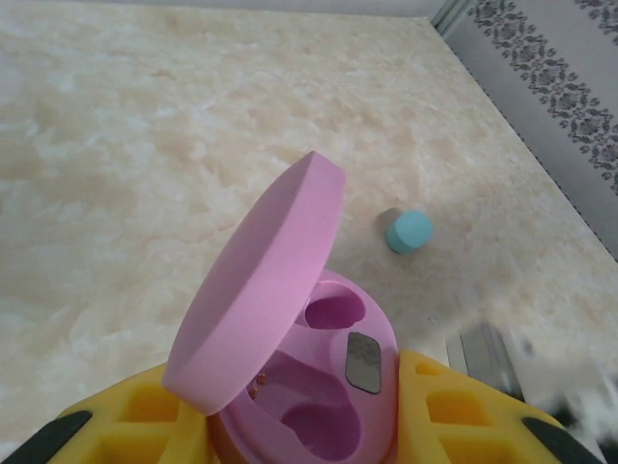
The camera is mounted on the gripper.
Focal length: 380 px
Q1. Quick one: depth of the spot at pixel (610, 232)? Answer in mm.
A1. 688 mm.

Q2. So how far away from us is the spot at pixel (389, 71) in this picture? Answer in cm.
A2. 61.8 cm.

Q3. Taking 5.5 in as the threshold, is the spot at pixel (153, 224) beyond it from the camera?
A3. Yes.

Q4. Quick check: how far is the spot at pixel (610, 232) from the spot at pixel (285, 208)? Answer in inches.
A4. 33.1 in.

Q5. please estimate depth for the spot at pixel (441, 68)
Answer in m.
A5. 0.700 m.

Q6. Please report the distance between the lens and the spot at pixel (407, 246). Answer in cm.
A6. 42.3 cm.

